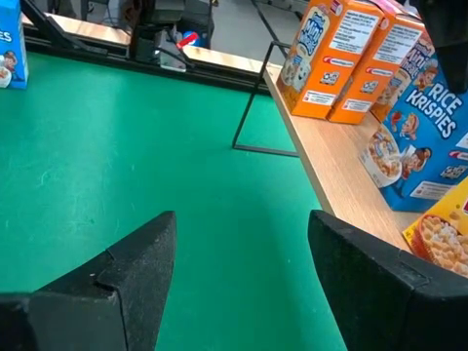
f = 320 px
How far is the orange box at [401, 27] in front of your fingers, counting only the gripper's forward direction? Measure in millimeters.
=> Estimated 227 millimeters.
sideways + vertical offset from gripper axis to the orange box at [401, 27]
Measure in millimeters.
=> In the tool frame, pointing the fingers straight at the orange box at [401, 27] calls for a shift of 156 millimeters right and 81 millimeters up.
